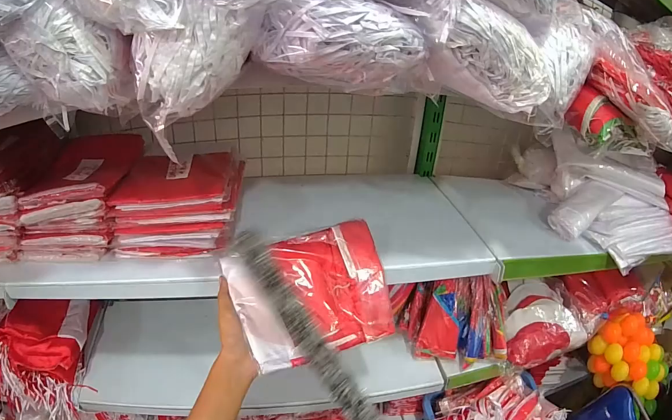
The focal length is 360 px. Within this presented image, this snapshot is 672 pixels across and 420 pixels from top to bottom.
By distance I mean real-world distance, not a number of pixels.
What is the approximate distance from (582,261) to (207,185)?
769 mm

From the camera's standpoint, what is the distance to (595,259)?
652mm

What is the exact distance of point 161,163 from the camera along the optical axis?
1.918 ft

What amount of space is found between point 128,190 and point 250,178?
340mm

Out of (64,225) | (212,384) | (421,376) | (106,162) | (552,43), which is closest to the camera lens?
(552,43)

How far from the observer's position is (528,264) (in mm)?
599

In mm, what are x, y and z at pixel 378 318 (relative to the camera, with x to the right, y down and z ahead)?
(64, 159, 504)

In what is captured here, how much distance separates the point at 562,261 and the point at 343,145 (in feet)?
1.814

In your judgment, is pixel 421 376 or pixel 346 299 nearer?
pixel 346 299

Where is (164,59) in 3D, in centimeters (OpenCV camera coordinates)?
(-12.8, -11.9, 23.2)

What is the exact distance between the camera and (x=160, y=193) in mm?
495

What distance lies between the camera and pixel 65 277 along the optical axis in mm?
465

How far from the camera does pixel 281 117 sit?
2.488 ft

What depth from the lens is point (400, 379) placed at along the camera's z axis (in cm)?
73.2

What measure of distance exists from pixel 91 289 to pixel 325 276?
395 millimetres

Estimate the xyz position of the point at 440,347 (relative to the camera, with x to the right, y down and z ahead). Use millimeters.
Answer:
(247, 315, 758)

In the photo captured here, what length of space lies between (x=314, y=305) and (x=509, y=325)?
1.856 ft

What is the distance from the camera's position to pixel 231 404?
35.7cm

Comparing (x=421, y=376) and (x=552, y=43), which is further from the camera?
(x=421, y=376)

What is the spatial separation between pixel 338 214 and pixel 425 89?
1.179 feet

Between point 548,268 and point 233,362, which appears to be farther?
point 548,268

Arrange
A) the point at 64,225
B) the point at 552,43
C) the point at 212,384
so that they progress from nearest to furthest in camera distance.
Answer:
the point at 552,43 < the point at 212,384 < the point at 64,225

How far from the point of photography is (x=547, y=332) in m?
0.727
